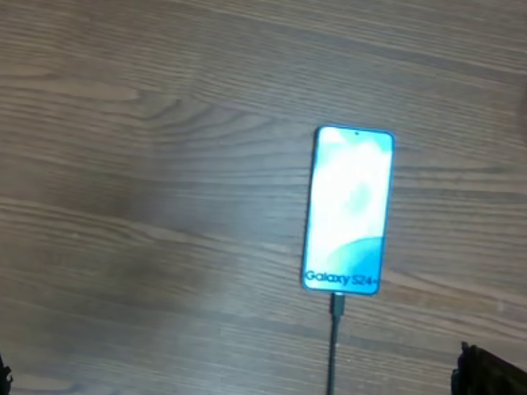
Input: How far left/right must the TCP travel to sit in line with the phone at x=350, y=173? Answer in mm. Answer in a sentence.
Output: The lateral shift required before the jaws line up with the phone at x=350, y=173 is 126 mm right.
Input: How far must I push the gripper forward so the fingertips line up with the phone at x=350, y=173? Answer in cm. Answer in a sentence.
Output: The approach-axis offset between the TCP and the phone at x=350, y=173 is 32.4 cm.
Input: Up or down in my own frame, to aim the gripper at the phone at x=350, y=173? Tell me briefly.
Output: Move the gripper down.
